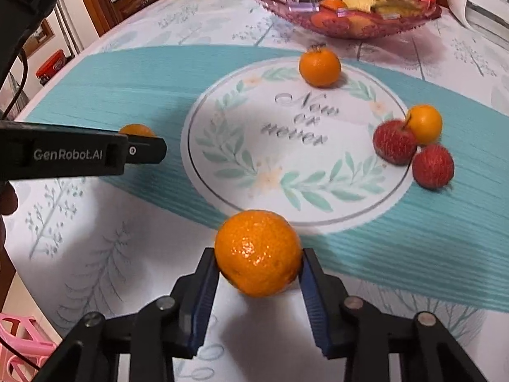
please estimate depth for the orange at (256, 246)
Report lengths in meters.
around 0.100 m
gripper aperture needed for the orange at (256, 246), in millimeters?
around 37 mm
